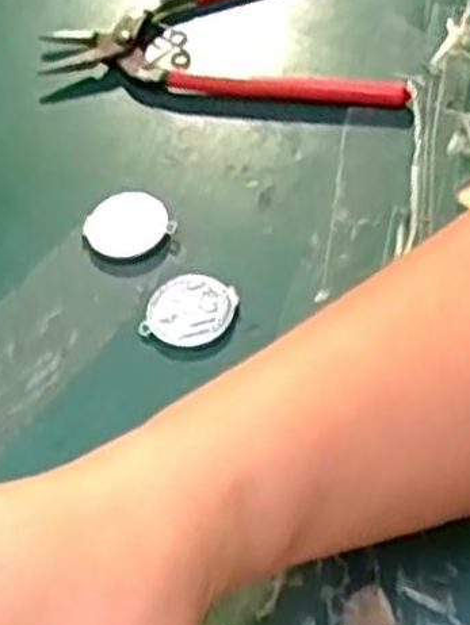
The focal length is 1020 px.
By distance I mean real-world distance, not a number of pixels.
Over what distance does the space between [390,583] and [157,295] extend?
0.420ft

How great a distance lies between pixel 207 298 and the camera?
0.352 metres

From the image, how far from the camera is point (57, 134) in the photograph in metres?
0.414

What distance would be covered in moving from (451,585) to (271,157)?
0.183 metres

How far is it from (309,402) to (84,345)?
129 millimetres

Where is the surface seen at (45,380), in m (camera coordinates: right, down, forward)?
(-0.063, 0.023, 0.343)

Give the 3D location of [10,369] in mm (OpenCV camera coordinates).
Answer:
(-76, 20, 346)

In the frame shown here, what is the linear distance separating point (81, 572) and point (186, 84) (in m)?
0.266

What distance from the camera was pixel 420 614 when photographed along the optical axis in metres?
0.282

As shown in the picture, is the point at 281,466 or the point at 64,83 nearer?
the point at 281,466

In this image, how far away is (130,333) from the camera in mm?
350

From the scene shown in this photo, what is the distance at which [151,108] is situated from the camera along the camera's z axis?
1.358ft

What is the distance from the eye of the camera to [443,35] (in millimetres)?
431

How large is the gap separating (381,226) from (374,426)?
0.140 meters

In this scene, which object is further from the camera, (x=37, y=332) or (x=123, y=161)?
(x=123, y=161)

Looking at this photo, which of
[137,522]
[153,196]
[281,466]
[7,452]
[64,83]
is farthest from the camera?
[64,83]

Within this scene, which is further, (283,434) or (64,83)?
(64,83)

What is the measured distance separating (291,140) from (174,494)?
0.217 m

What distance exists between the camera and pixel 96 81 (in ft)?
1.403

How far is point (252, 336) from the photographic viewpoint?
34.7cm

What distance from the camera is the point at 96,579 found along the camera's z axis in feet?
0.648

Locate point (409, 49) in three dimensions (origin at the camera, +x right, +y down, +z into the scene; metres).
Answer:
(0.074, -0.111, 0.428)

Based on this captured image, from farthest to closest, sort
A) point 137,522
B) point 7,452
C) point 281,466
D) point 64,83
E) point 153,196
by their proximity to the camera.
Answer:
point 64,83
point 153,196
point 7,452
point 281,466
point 137,522
